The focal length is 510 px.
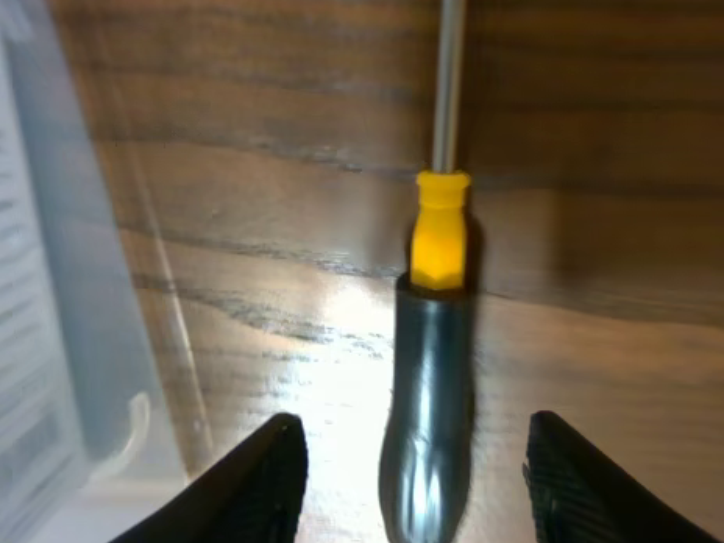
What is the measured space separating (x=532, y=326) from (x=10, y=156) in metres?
0.13

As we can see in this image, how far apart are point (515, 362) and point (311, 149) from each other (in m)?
0.07

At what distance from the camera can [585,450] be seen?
73 millimetres

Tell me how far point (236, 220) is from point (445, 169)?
0.167 ft

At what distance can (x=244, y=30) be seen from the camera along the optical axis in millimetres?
107

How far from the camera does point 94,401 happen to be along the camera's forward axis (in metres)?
0.15

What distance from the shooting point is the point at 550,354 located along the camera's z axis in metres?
0.12

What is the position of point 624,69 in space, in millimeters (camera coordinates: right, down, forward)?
(52, -40, 95)

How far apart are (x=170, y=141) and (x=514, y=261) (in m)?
0.08

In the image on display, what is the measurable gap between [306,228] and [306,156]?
1.7 cm

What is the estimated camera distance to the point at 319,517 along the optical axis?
6.03 inches

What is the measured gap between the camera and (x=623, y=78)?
9.6cm

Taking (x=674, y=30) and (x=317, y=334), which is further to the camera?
(x=317, y=334)

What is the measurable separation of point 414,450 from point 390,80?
0.269 ft

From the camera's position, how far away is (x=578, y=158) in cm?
10.3

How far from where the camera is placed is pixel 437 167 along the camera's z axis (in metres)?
0.11

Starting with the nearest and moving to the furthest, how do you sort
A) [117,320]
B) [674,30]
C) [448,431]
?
[674,30], [448,431], [117,320]

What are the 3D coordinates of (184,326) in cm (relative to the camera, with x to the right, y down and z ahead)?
(-4.6, 1.4, 13.6)

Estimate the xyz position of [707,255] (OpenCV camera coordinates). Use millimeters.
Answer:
(77, -4, 105)

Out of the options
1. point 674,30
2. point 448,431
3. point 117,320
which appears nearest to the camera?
point 674,30

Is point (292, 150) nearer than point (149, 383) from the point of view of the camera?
Yes

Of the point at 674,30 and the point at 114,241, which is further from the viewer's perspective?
the point at 114,241

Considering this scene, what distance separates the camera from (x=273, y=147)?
11.5 centimetres
